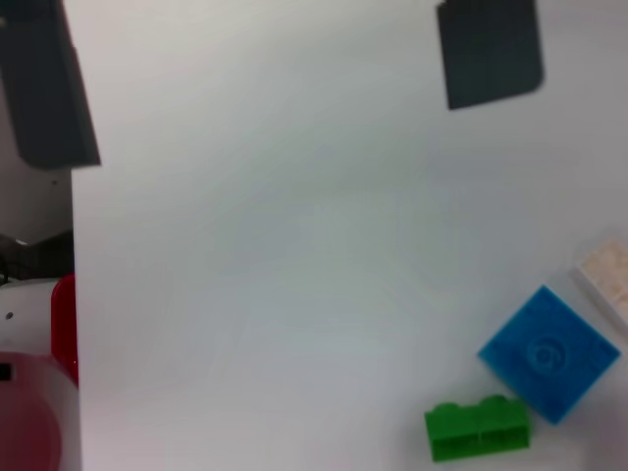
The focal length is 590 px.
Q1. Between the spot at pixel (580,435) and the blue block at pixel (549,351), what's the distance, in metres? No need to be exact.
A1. 0.03 m

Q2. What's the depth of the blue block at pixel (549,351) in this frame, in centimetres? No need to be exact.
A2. 20 cm

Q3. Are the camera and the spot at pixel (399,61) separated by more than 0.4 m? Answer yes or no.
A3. No

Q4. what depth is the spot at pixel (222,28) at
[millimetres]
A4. 251 mm

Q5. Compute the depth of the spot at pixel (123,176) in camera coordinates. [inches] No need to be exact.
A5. 10 in

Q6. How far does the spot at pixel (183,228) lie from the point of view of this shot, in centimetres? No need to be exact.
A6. 23 cm

